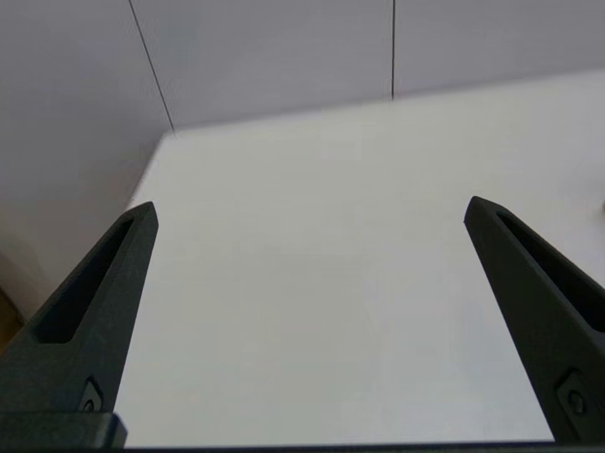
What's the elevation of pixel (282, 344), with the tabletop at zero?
0 mm
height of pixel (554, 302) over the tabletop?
228 mm
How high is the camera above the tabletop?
300 mm
